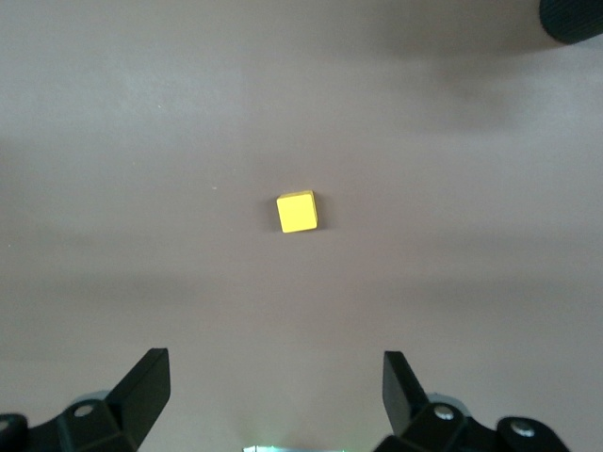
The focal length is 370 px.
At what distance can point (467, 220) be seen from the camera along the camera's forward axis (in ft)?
1.81

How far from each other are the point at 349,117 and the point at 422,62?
0.409 ft

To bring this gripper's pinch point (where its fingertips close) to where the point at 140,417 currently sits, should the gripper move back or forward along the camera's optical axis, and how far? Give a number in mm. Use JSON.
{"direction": "back", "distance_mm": 39}

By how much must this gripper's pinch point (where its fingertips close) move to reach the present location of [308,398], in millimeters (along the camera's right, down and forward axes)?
(19, 241, 474)

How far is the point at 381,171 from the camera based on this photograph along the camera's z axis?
54.4 centimetres

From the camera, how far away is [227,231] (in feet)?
1.90

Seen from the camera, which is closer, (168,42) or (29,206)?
(168,42)

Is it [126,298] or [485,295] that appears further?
[126,298]

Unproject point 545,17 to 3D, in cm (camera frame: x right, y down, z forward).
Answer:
(31.5, -27.4, 47.1)

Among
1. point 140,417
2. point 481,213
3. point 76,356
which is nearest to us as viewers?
point 140,417

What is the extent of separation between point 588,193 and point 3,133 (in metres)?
0.90

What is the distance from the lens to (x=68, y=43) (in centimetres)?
53.2

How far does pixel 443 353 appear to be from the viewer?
0.60 metres

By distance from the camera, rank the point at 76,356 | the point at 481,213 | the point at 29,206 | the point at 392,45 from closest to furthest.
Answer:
the point at 392,45 < the point at 481,213 < the point at 29,206 < the point at 76,356

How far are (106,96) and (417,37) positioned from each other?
0.46m

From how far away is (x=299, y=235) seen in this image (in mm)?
574

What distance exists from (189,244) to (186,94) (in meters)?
0.23

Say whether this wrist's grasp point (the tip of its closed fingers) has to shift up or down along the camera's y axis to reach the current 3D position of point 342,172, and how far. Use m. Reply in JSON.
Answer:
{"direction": "up", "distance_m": 0.142}

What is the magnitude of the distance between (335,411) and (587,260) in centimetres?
47.4

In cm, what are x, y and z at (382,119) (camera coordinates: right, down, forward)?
(11.3, -15.7, 52.7)

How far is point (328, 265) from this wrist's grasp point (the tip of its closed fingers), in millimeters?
420

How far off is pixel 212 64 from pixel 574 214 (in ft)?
1.90

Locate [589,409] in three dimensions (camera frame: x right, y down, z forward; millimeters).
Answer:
(478, 305, 607)

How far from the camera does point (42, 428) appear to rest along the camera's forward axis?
0.10 metres

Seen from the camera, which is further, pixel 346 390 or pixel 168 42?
pixel 346 390

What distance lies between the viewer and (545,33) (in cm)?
48.8

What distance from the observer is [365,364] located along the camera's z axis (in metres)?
0.62
